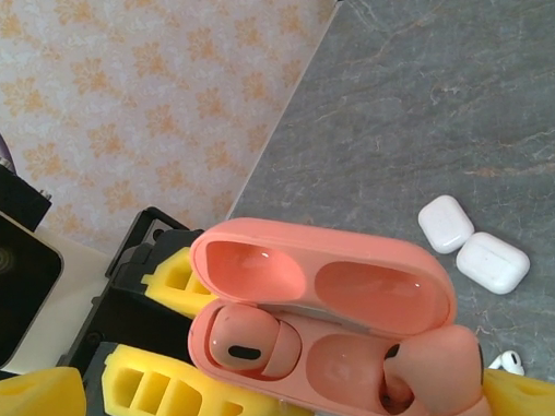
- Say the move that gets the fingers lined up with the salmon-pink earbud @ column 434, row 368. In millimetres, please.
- 31 mm to the right and 13 mm up in the end effector's frame.
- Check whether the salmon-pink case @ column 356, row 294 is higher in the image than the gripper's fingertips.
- Yes.
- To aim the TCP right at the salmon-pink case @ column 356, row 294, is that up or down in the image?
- Up, toward the salmon-pink case @ column 356, row 294.
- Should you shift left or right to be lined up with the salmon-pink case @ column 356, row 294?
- Going by the photo, right.
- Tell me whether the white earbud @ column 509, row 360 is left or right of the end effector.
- Right, judging by the image.
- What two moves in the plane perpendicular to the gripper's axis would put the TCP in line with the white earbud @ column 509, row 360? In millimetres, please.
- The alignment correction needed for the white earbud @ column 509, row 360 in the end effector's frame is 201 mm to the right and 186 mm down.
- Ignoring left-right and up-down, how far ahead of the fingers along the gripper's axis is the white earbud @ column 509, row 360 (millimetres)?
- Looks like 202 mm.
